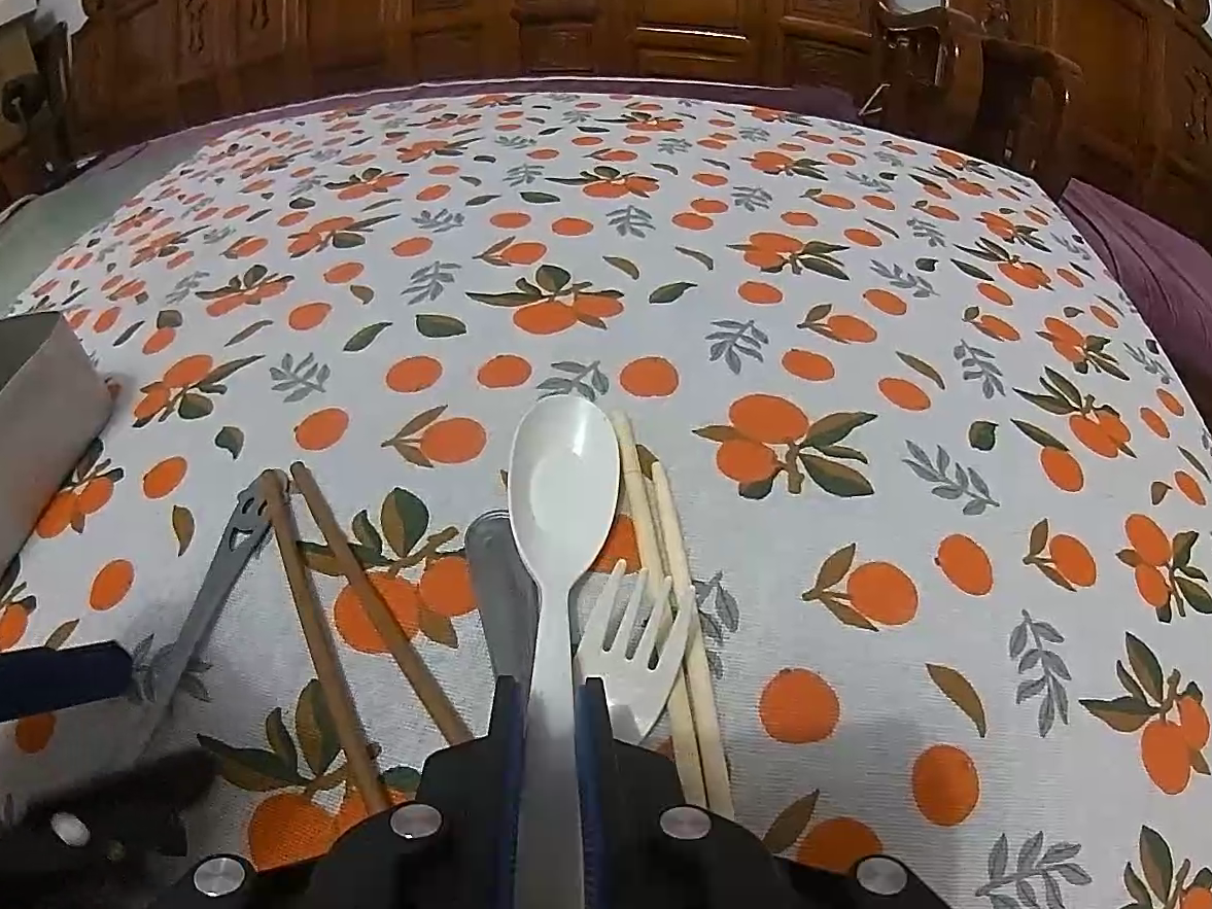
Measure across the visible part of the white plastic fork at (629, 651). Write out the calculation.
Physical size ≈ 2.6 cm
Endpoints: (581, 634), (678, 670)
Size in the image = sqrt((678 - 581)^2 + (670 - 634)^2) = 103 px
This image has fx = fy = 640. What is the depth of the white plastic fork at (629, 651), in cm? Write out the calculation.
Distance from the camera = focal length * physical size / size in the image = 640 * 2.6 / 103 = 16.2 cm
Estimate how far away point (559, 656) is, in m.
0.148
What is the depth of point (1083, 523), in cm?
16.8
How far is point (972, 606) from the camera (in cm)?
15.6
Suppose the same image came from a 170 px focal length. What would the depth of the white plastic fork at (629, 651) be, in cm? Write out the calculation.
Distance from the camera = focal length * physical size / size in the image = 170 * 2.6 / 103 = 4.3 cm
